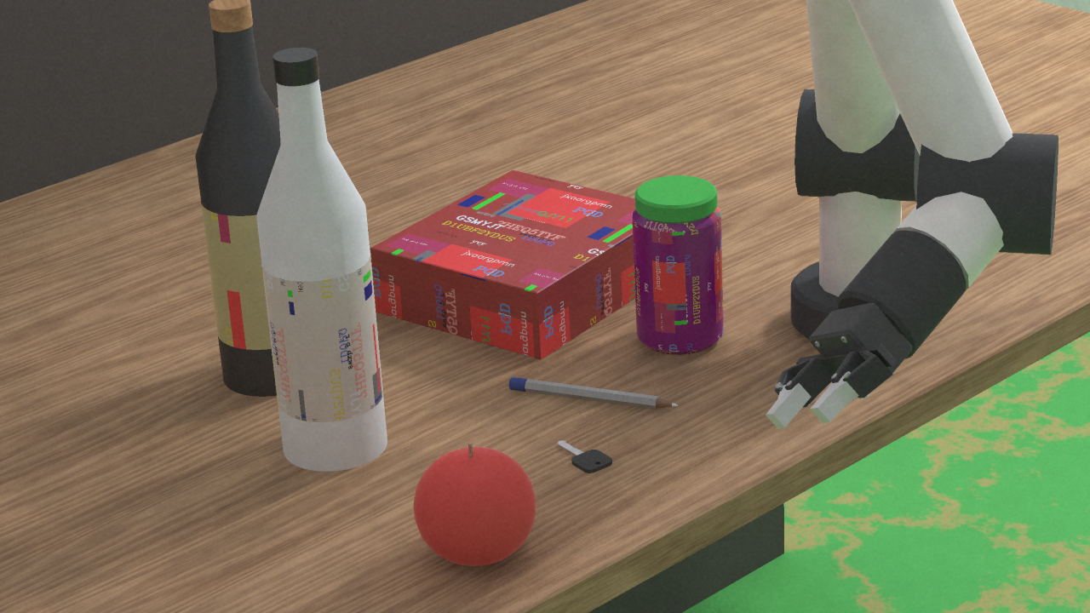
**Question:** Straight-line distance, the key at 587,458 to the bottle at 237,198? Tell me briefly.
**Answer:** approx 0.32m

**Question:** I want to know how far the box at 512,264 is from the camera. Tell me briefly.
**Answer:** Depth: 1.83m.

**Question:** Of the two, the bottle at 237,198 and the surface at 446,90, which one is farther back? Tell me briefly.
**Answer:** The surface at 446,90 is the farther one.

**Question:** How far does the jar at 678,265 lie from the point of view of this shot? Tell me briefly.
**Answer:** The depth is 1.77m.

